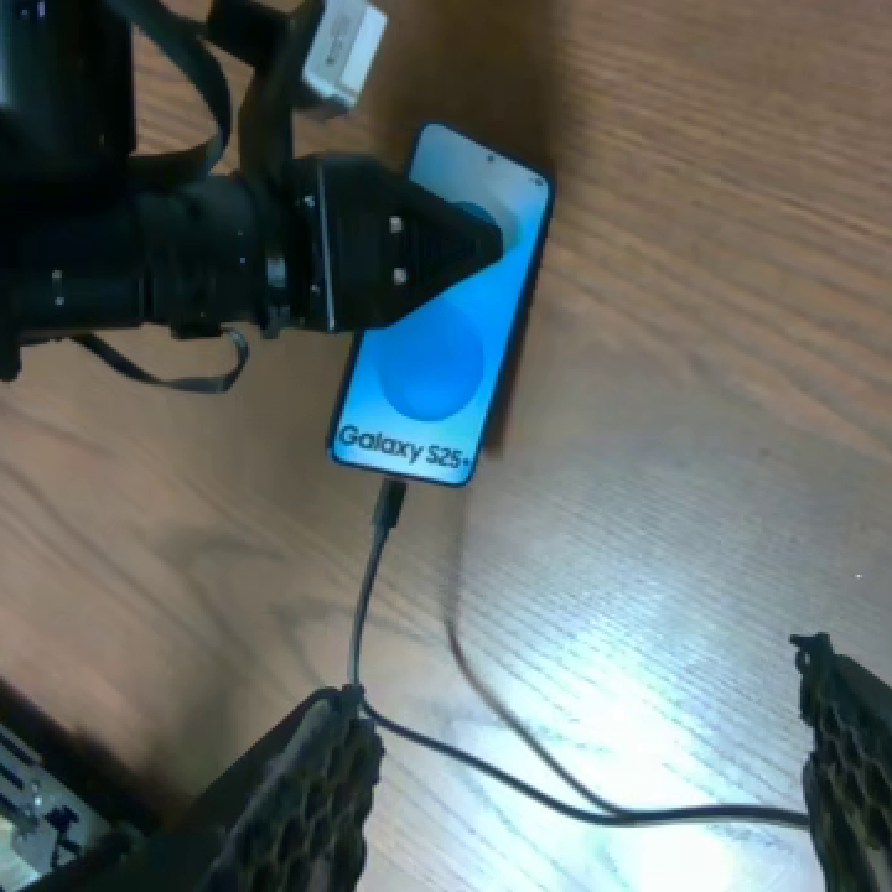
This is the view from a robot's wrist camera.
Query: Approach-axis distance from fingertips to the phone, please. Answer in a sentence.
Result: Moving straight along its axis, the tool tip reaches the level of the phone after 279 mm.
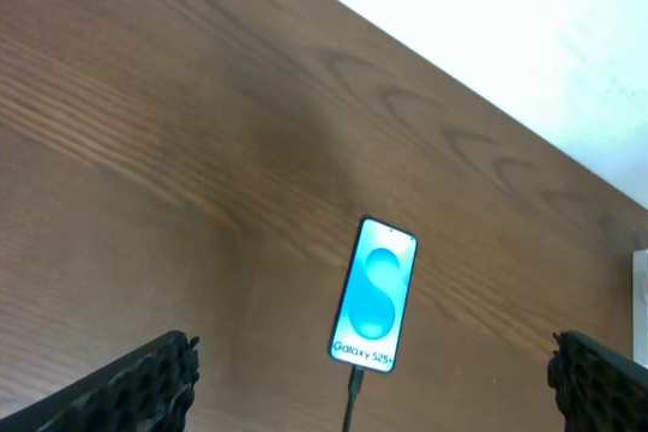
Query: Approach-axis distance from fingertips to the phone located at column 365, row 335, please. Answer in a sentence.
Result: Moving straight along its axis, the tool tip reaches the level of the phone after 238 mm.
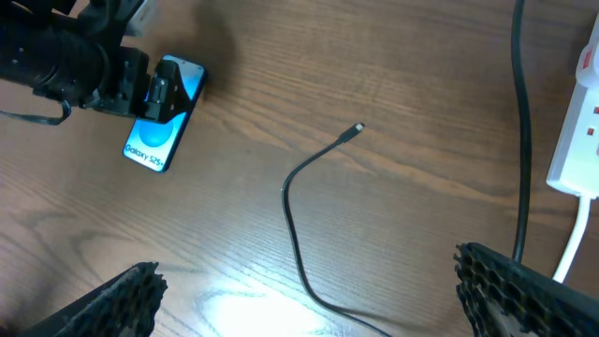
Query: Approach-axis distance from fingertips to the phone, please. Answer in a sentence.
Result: Moving straight along its axis, the tool tip reaches the level of the phone after 316 mm.
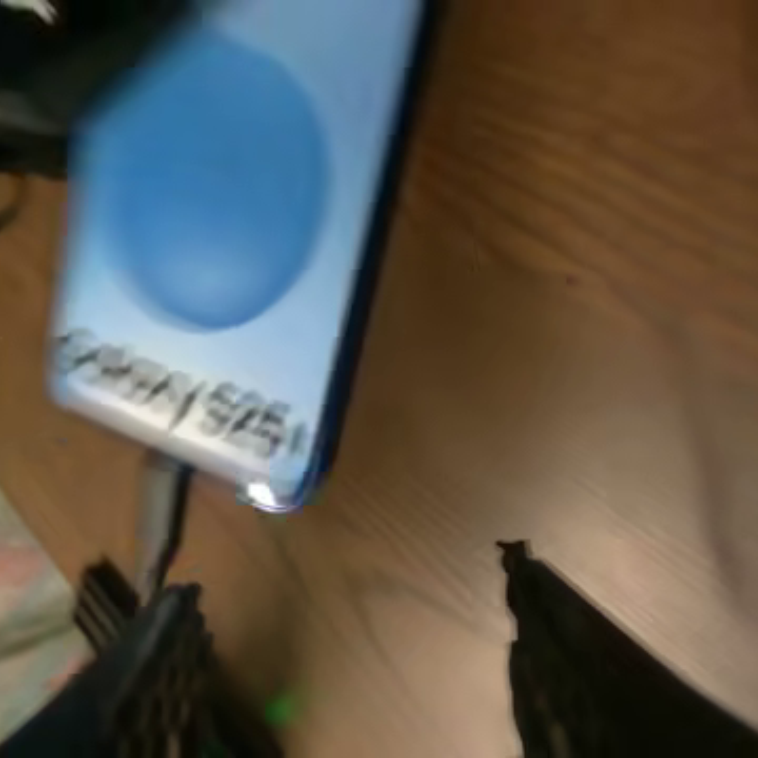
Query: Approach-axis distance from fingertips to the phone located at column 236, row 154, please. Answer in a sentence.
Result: Moving straight along its axis, the tool tip reaches the level of the phone after 60 mm.
